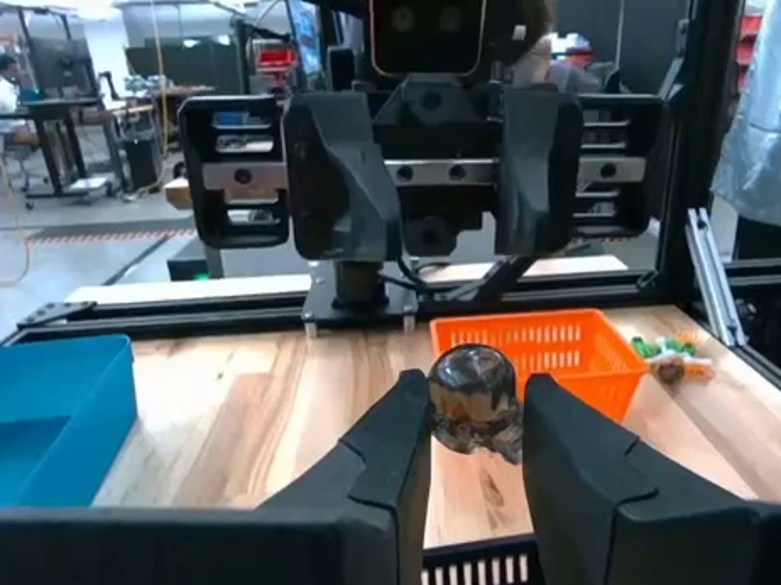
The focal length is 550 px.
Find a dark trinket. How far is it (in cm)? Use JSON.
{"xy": [472, 401], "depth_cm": 9.7}
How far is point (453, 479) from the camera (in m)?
0.38
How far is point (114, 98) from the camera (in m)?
4.96
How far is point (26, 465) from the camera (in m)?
0.41
